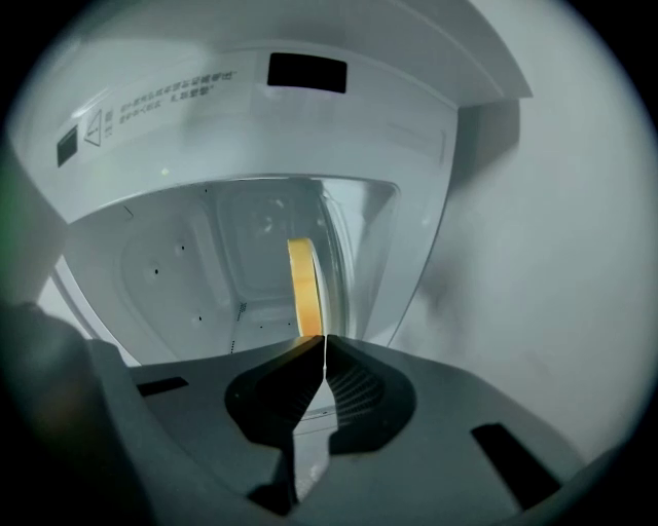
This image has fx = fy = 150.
<question>Is the surface at (x=281, y=323) further away from the camera than the surface at (x=386, y=331)?</question>
<answer>Yes</answer>
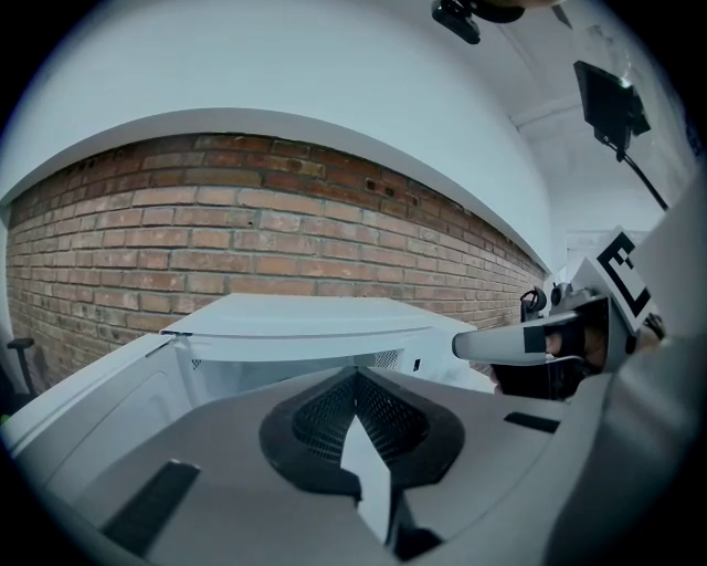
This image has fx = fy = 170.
<question>Is the surface at (x=287, y=149) further away from the camera than the surface at (x=224, y=342)?</question>
<answer>Yes</answer>
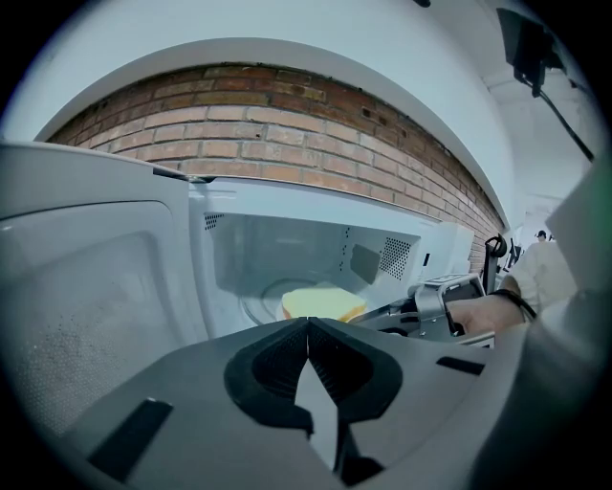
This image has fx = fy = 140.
<question>Is the surface at (x=244, y=182) further away from the camera than the surface at (x=246, y=143)?</question>
<answer>No</answer>
